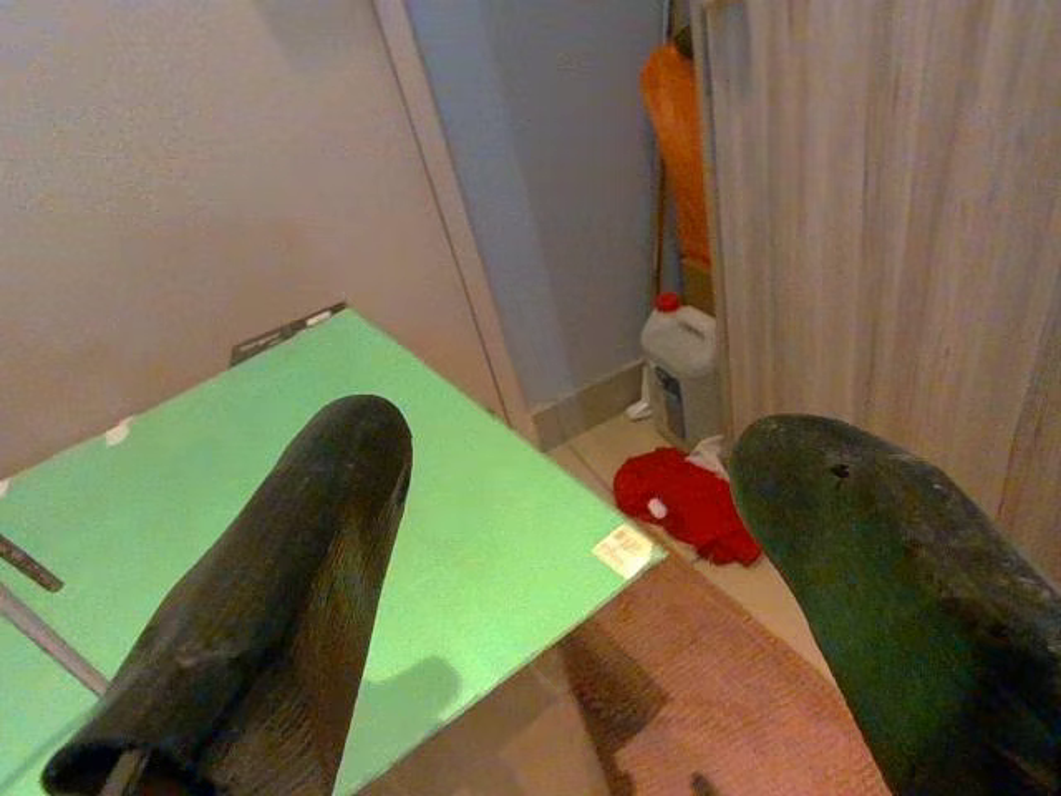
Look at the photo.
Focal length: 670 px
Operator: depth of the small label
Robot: 372 mm
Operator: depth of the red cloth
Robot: 1079 mm
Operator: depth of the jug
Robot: 1064 mm
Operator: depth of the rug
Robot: 880 mm
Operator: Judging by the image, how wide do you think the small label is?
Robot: 29 mm
